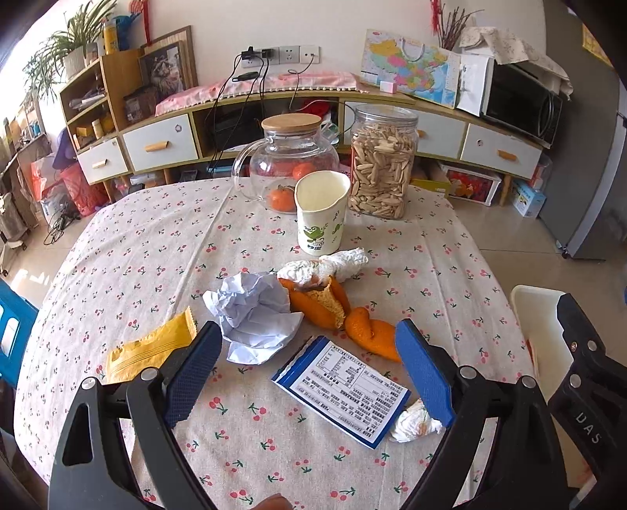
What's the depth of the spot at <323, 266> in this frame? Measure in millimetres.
239 millimetres or so.
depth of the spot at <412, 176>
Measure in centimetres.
That's 90.3 centimetres.
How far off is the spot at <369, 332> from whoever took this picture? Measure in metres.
0.200 metres or so.
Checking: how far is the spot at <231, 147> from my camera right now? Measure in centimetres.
Maybe 84.3 centimetres.
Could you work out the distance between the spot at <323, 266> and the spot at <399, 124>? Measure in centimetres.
Straight line: 19.8 centimetres.
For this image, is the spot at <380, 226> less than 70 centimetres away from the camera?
Yes
